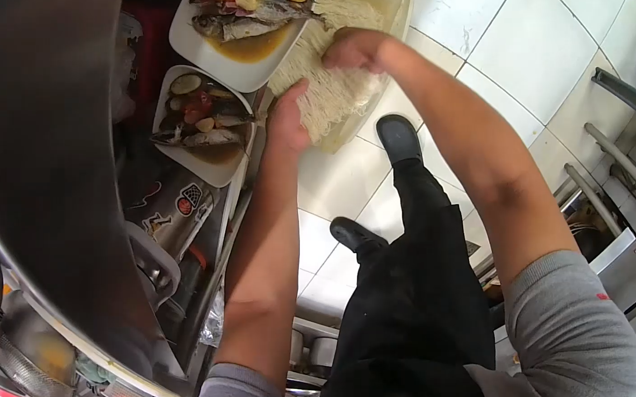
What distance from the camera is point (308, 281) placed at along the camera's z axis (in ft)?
4.97

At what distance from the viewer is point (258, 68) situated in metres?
0.27

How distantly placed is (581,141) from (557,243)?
1055mm

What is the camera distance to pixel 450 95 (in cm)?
25.1

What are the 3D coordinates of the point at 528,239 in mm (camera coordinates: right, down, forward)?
(162, 34, 169)

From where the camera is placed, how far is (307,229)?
1.25m

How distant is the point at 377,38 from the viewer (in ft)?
1.00

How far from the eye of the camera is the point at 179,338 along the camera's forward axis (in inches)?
20.27

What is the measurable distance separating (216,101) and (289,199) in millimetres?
165

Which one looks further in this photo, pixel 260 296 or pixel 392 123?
pixel 392 123

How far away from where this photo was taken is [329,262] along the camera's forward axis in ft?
4.33

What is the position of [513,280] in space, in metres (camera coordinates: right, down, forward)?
(0.153, 0.068, 0.175)

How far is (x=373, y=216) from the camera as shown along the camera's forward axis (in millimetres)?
1106

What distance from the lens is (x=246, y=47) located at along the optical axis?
278mm

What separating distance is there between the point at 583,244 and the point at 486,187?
44.16 inches

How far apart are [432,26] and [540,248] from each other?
721 mm

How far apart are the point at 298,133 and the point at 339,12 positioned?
0.744 ft

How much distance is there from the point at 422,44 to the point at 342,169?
511mm

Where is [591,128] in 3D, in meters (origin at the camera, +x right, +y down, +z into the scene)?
(1.021, -0.262, 0.638)
